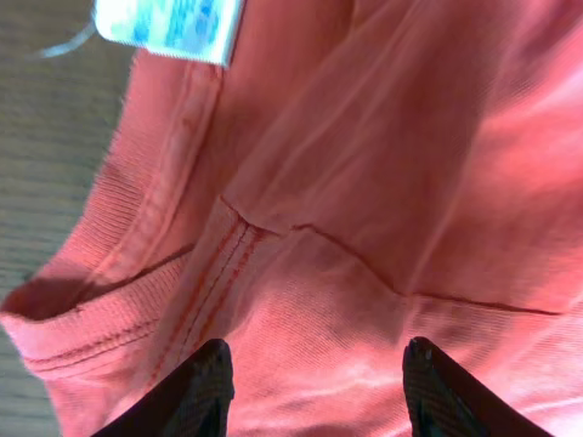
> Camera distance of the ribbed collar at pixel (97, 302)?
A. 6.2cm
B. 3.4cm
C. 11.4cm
C
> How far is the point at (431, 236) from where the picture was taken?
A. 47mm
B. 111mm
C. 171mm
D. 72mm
B
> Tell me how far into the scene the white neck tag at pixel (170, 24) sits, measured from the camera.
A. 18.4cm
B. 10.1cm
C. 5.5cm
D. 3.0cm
B
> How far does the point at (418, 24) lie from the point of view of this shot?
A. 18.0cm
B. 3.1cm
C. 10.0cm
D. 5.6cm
C
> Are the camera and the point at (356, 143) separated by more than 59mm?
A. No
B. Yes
B
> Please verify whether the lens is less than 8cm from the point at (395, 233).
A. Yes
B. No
B
